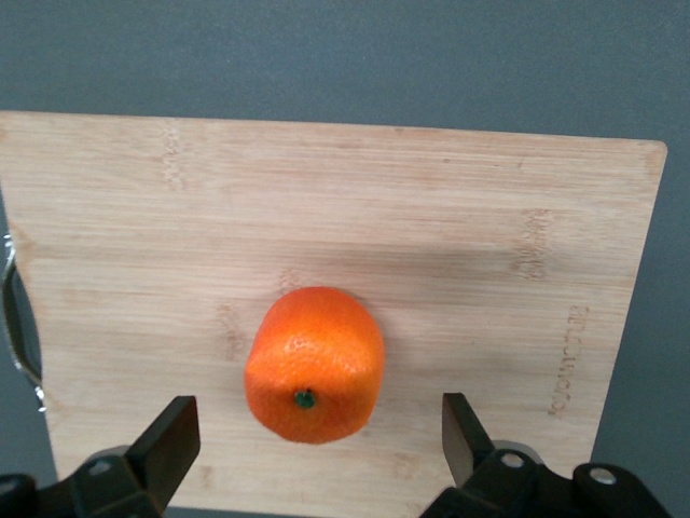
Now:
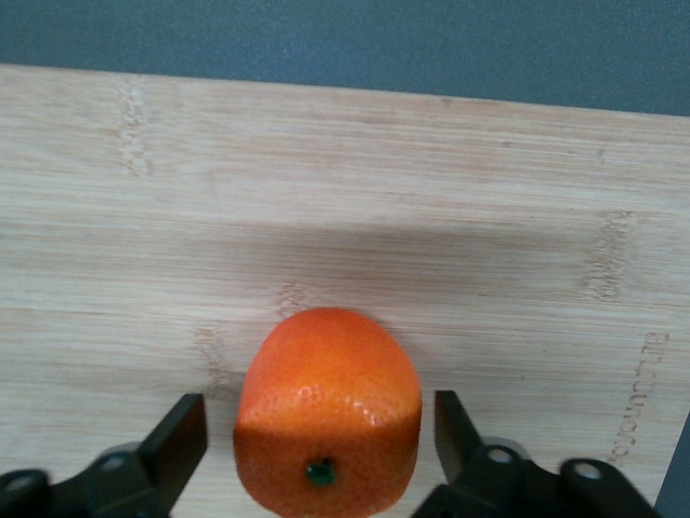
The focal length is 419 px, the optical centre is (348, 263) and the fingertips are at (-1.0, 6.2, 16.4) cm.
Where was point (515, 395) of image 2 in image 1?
[468, 358]
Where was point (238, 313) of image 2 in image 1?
[249, 292]
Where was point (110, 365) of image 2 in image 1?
[154, 334]
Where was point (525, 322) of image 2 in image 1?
[471, 298]
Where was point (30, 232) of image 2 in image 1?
[98, 233]
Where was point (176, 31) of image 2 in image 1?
[202, 84]
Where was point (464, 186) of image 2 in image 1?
[415, 192]
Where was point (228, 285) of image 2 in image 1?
[241, 271]
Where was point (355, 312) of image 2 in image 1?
[337, 291]
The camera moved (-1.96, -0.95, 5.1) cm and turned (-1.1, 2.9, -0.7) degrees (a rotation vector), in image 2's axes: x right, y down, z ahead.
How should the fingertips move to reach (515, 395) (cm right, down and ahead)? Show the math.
Match in image 1: (468, 358)
Lens distortion: small
Without the rotation = (468, 358) rotated by (1.1, -2.9, 0.7) degrees = (444, 350)
Parallax in x = 444 - 515 = -71 px
Pixels from centre = 444 - 348 = 96 px
Depth = (focal length * move right - pixels from centre * move ahead) / parallax = (419 * (-1.96) - 96 * 5.1) / (-71) = (-821.24 - 489.6) / (-71) = -1310.84 / (-71) = 18.5 cm
Right of the camera = (x - centre x) * depth / focal length = (515 - 348) * 18.5 / 419 = 7.4 cm
Down from the camera = (y - centre y) * depth / focal length = (395 - 263) * 18.5 / 419 = 5.8 cm
From the fingertips = (right, down, depth) - fingertips = (7.4, 5.8, 18.5) - (-1.0, 6.2, 16.4) = (8.4, -0.4, 2.1) cm
If I closed now, would that point be between the fingertips? no
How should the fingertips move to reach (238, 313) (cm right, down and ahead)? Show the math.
Match in image 1: (249, 292)
Lens distortion: small
Without the rotation = (249, 292) rotated by (1.1, -2.9, 0.7) degrees = (226, 283)
Parallax in y = 283 - 313 = -30 px
Pixels from centre = 283 - 263 = 20 px
Depth = (focal length * move down - pixels from centre * move ahead) / parallax = (419 * (-0.95) - 20 * 5.1) / (-30) = (-398.05 - 102) / (-30) = -500.05 / (-30) = 16.7 cm
Right of the camera = (x - centre x) * depth / focal length = (238 - 348) * 16.7 / 419 = -4.4 cm
Down from the camera = (y - centre y) * depth / focal length = (313 - 263) * 16.7 / 419 = 2.0 cm
From the fingertips = (right, down, depth) - fingertips = (-4.4, 2.0, 16.7) - (-1.0, 6.2, 16.4) = (-3.4, -4.2, 0.3) cm
If I closed now, would that point be between the fingertips? no
